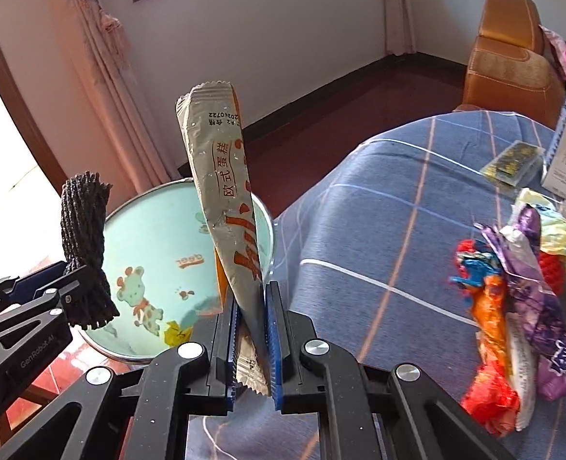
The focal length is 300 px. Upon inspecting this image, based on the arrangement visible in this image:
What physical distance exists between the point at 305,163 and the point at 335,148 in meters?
0.20

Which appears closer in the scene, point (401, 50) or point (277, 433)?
point (277, 433)

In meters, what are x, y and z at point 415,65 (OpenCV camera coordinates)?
(1.216, -1.416, 2.154)

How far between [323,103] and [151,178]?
1.21m

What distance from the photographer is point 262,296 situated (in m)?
0.11

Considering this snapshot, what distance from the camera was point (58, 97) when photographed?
0.70m

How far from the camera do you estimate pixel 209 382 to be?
6.7 cm

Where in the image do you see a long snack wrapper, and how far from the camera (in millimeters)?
(223, 196), 101 millimeters

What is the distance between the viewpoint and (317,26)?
55.83 inches

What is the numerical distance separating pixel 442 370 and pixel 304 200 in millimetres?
276

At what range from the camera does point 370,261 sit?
22.2 cm

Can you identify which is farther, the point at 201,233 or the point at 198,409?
the point at 201,233

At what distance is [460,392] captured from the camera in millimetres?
149

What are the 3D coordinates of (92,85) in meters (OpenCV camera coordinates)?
(-0.585, -0.455, 0.711)

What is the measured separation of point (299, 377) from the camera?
0.07m

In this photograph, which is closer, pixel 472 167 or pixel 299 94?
pixel 472 167

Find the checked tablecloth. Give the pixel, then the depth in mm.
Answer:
[387,211], 253 mm

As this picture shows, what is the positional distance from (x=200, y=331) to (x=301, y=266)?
15.6 centimetres

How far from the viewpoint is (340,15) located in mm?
1497
